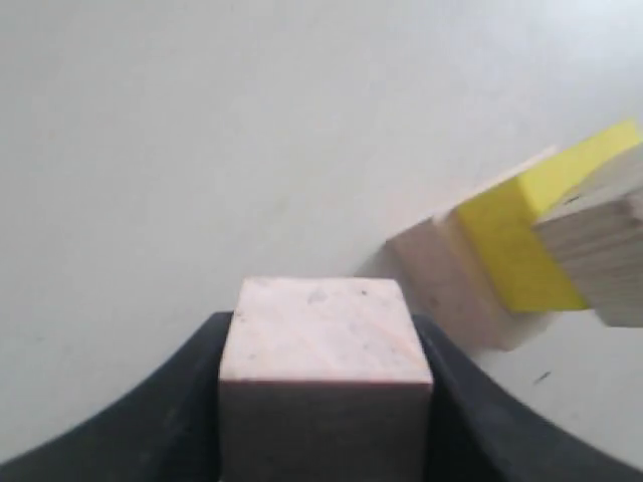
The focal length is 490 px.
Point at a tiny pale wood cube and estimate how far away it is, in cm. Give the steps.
Location: (327, 382)
Opposite edges: (220, 380), (431, 380)
Size in the image = 431 - 220 = 211 px
Physical size ≈ 3.6 cm
Depth = focal length · physical size / size in the image = 490 · 3.6 / 211 = 8.4 cm
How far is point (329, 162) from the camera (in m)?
0.337
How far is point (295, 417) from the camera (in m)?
0.074
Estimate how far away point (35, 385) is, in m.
0.284
